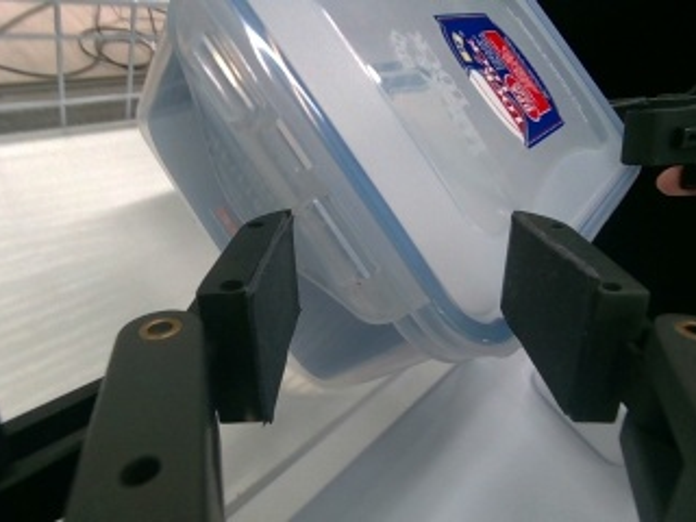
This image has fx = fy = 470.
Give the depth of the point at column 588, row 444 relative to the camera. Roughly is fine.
44 centimeters
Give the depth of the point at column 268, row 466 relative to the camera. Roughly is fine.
31 centimeters
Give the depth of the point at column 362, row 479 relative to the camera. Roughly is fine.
34 centimeters
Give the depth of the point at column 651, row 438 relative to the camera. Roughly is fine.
7 centimeters
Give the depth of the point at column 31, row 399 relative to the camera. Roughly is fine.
30 centimeters
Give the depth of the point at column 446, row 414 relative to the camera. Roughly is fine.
41 centimeters
